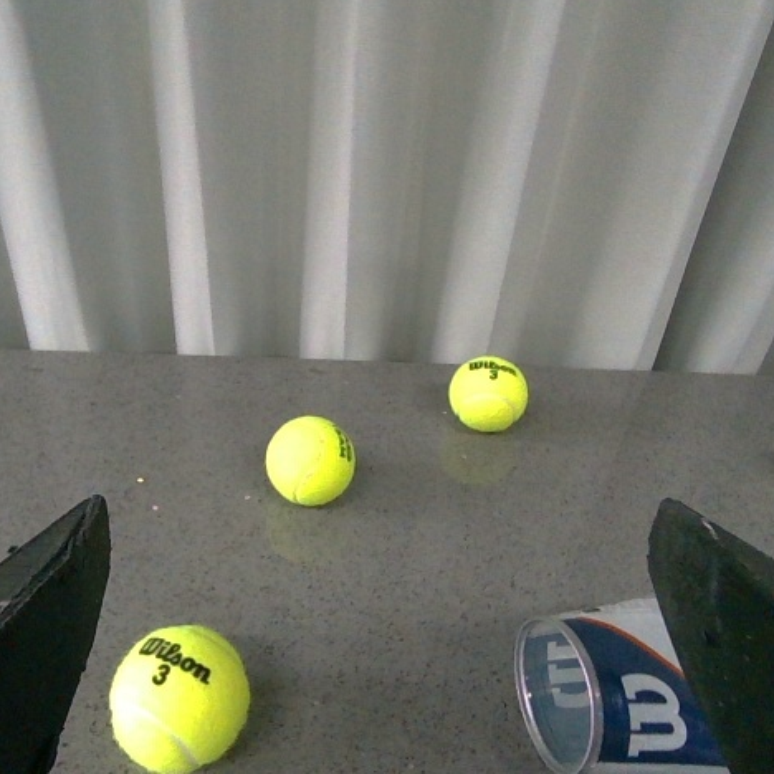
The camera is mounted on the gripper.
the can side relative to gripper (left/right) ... right
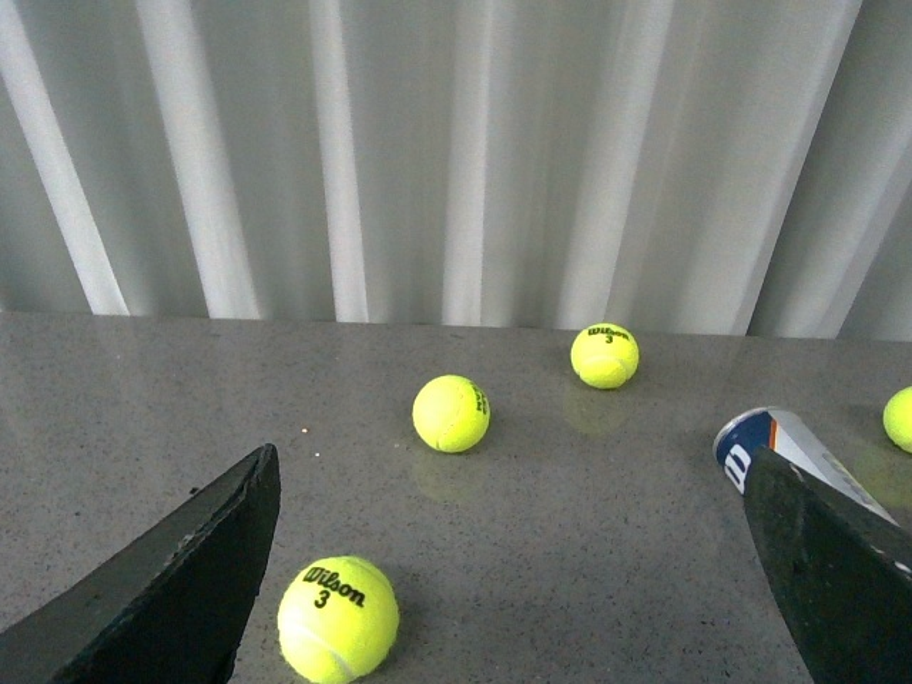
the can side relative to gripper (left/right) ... right
